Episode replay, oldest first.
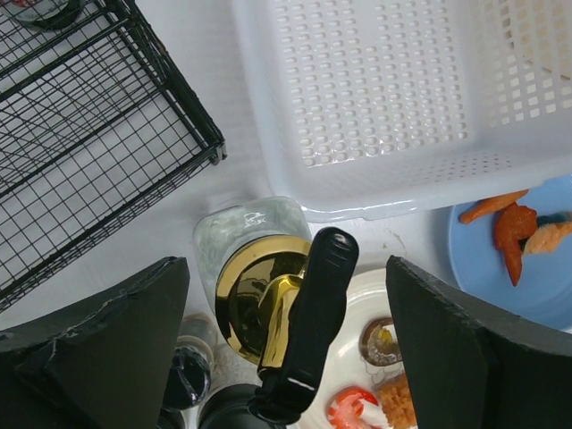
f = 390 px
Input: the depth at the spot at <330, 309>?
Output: 0.075 m
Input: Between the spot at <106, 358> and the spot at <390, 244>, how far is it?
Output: 0.329 m
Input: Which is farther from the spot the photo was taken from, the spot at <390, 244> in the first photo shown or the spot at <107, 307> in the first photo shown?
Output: the spot at <390, 244> in the first photo shown
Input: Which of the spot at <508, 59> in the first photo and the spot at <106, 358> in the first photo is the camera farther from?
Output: the spot at <508, 59> in the first photo
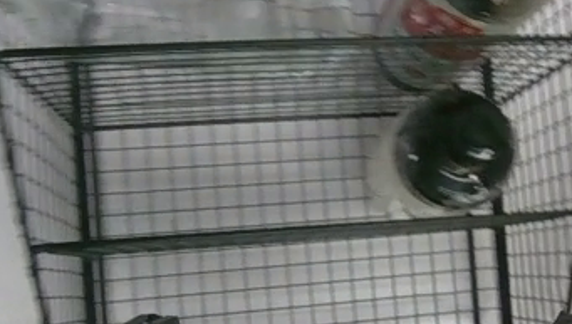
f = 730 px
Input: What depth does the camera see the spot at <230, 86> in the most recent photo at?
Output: 0.486 m
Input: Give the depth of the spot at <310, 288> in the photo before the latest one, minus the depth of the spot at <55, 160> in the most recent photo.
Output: -0.401 m
